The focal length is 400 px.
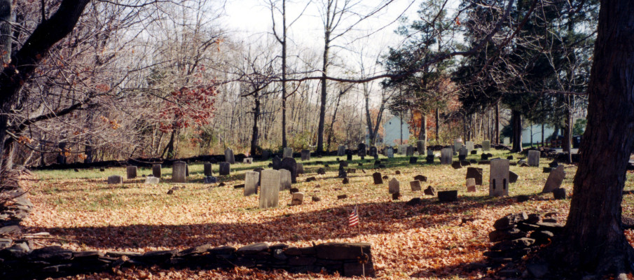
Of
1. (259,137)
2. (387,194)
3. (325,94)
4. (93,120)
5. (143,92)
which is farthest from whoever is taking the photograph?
(259,137)

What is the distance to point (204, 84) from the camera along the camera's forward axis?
5879 millimetres

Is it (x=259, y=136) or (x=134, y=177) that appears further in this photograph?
(x=259, y=136)

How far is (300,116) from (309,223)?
39.7m

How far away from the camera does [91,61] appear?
10664mm

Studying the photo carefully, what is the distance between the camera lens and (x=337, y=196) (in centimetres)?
1252

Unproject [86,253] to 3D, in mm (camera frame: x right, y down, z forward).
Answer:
(-3499, 1718, 6133)

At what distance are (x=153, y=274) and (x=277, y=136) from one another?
33.5 metres

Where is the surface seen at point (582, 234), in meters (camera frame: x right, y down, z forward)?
(3.22, 1.15, 4.89)

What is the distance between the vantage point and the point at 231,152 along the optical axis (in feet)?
74.7

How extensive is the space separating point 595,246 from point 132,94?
1047 cm

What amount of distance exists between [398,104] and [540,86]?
9070 mm

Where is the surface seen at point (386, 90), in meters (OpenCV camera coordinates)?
(5.48, -3.90, 31.92)

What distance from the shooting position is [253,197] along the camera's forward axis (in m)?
12.9

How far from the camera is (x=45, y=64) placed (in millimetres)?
7039

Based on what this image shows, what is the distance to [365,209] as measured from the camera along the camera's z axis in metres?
10.4

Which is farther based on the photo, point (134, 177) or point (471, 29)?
point (134, 177)

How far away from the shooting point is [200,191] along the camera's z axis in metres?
14.2

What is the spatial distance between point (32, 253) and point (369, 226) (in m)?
6.08

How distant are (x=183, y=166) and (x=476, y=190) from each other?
11.3 meters

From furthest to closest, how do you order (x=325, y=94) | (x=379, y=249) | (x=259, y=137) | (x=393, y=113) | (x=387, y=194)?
(x=259, y=137)
(x=393, y=113)
(x=325, y=94)
(x=387, y=194)
(x=379, y=249)

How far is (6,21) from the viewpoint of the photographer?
21.2 ft

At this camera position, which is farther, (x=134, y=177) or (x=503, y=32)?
(x=134, y=177)
